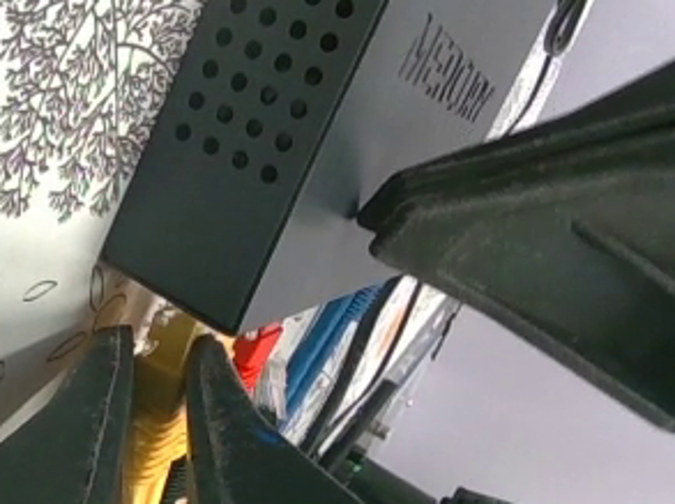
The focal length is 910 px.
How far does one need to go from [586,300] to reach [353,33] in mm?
79

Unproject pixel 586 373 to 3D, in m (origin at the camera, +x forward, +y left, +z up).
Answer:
(0.186, -0.047, -0.024)

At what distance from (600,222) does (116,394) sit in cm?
9.4

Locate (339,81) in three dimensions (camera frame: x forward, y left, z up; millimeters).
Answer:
(129, 0, 24)

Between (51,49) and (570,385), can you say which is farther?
(570,385)

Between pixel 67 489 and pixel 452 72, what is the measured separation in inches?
5.00

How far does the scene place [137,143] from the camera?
0.131 metres

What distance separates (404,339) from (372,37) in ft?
1.509

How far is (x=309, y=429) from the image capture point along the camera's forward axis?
1.359ft

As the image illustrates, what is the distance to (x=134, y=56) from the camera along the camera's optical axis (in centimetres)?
11.8

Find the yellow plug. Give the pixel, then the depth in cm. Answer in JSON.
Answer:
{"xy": [155, 417], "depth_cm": 14.7}

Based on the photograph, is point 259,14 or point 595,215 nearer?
point 259,14

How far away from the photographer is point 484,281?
0.560ft

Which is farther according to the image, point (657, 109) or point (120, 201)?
point (657, 109)

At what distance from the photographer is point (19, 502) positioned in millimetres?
76

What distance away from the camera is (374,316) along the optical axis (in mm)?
406

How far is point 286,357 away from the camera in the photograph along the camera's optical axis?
29.9 cm

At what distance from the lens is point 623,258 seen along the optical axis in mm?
174
